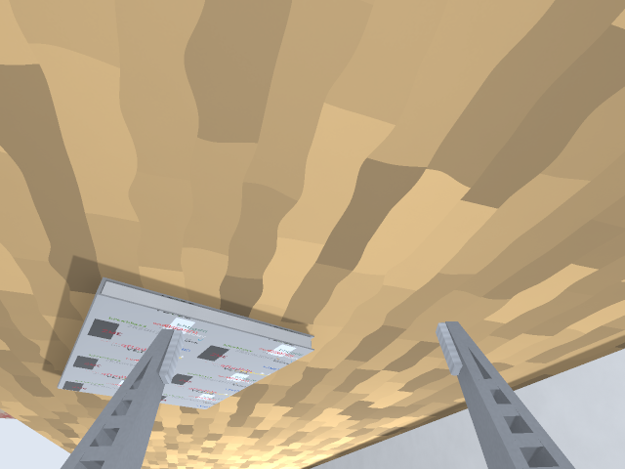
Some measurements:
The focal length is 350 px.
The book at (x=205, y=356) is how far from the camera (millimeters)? The depth is 272 millimeters.
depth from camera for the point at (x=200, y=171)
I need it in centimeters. About 14.3 centimeters from the camera.
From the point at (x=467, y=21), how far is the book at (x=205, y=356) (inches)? 10.4 inches
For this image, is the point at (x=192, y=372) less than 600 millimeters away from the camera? yes
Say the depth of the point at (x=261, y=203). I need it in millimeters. I'd say 157 millimeters.
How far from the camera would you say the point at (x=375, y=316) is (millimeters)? Looks like 245 millimeters.
